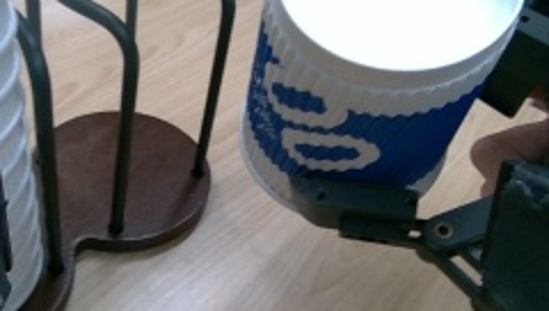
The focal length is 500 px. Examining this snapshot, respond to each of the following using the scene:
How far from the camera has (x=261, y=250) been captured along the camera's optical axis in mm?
280

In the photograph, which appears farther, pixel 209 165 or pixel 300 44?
pixel 209 165

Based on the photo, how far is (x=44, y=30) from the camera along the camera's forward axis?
0.390 metres

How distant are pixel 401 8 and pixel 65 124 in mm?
235

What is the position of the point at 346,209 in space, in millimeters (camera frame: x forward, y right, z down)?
(159, 22, 17)

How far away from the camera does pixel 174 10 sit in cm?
46.7

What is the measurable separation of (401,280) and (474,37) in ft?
0.638

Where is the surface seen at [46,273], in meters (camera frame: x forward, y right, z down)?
(0.221, -0.108, 0.056)

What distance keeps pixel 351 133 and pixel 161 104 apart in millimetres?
241

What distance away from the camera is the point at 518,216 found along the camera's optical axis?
88mm

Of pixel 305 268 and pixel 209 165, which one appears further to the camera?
pixel 209 165

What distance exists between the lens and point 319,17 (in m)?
0.123

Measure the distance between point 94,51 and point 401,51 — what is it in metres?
0.321

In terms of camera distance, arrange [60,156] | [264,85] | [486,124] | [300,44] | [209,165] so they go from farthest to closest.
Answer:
[486,124]
[209,165]
[60,156]
[264,85]
[300,44]

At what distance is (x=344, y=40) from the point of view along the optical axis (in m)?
0.121

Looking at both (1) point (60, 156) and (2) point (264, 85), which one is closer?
(2) point (264, 85)

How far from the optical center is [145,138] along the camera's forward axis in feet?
1.007

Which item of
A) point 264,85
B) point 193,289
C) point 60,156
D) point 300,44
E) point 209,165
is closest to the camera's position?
point 300,44

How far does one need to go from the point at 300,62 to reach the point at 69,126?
217mm

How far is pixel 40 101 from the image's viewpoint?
163mm

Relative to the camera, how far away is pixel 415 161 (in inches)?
6.11

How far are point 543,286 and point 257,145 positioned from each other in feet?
0.342

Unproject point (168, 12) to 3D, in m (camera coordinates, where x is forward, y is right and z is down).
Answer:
(0.462, -0.101, -0.135)
